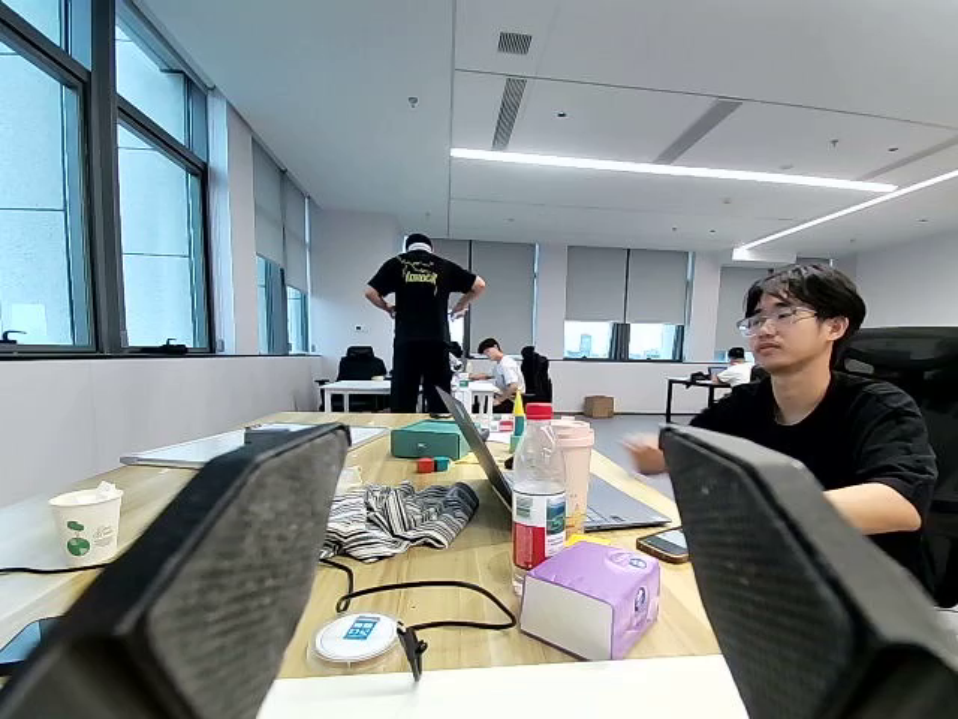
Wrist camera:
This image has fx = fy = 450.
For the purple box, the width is 13 centimeters.
